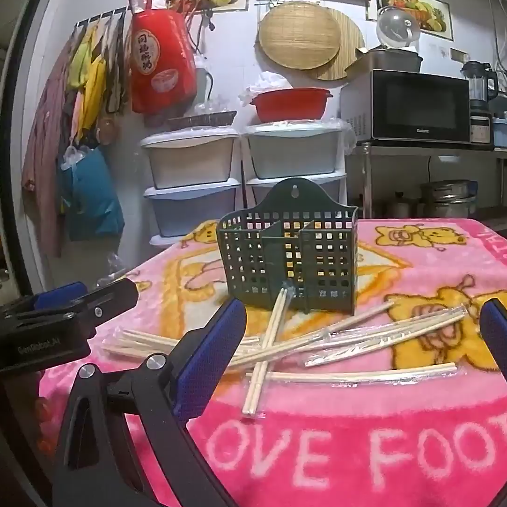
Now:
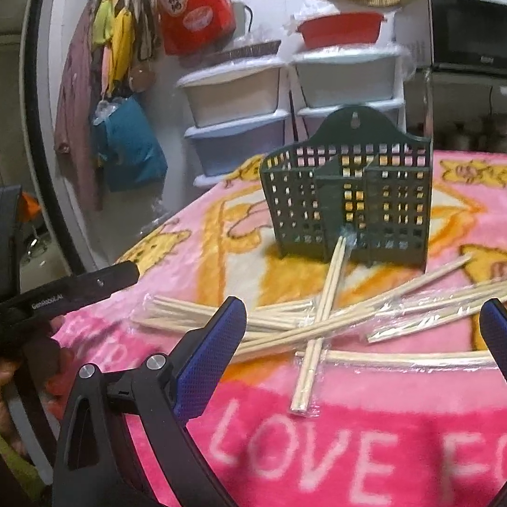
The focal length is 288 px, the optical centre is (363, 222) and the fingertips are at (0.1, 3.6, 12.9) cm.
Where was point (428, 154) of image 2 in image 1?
[354, 220]
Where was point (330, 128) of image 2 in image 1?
[275, 197]
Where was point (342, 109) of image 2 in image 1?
[285, 180]
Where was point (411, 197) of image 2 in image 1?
[338, 254]
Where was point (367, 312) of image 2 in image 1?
[304, 343]
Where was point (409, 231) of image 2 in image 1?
[338, 282]
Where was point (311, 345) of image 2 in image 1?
[258, 366]
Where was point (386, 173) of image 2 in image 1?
[319, 235]
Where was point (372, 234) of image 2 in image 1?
[308, 285]
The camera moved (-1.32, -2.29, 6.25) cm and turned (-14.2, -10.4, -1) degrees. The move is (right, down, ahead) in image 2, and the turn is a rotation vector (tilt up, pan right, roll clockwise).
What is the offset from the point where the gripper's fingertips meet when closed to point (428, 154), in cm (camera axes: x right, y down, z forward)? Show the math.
In image 1: (354, 220)
Lens distortion: too large to triangulate
Estimated depth ≈ 27.7 cm
Right of the camera ≈ 6.5 cm
Down from the camera ≈ -6.7 cm
From the fingertips = (right, down, depth) - fingertips = (6.5, -6.7, 27.7) - (0.1, 3.6, 12.9) = (6.4, -10.3, 14.8) cm
Between the fingers? no
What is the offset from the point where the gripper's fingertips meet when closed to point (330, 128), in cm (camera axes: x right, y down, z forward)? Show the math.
In image 1: (275, 197)
Lens distortion: small
Without the rotation = (275, 197) rotated by (14.2, 10.4, 1) degrees = (328, 123)
Shift in y = 123 - 128 = -5 px, too small to triangulate
Estimated depth ≈ 32.2 cm
Right of the camera ≈ -3.8 cm
Down from the camera ≈ -10.9 cm
From the fingertips = (right, down, depth) - fingertips = (-3.8, -10.9, 32.2) - (0.1, 3.6, 12.9) = (-3.9, -14.5, 19.3) cm
Between the fingers? no
